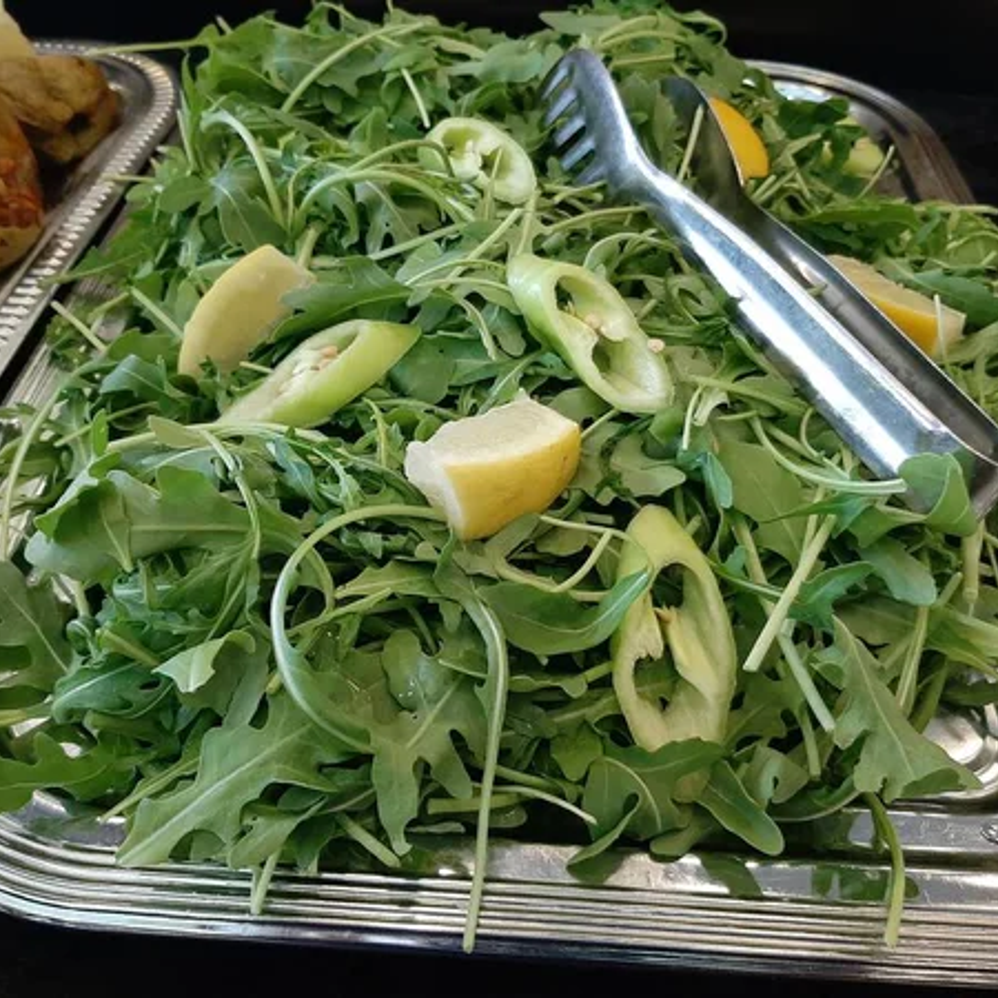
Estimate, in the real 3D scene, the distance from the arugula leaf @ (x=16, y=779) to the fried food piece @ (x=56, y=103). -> 356 millimetres
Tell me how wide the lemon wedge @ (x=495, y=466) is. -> 31 millimetres
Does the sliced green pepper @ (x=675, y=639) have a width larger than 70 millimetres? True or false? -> False
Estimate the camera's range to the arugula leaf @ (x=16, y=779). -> 399 millimetres
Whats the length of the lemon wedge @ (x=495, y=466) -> 48 millimetres
